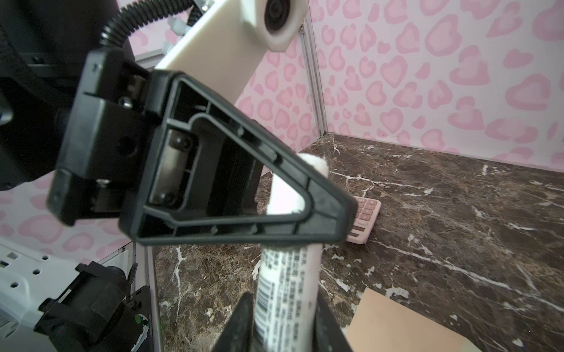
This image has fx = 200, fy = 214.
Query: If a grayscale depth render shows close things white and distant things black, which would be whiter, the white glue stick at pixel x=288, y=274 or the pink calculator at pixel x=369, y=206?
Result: the white glue stick
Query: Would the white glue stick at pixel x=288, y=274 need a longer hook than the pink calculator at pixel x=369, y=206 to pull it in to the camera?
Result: no
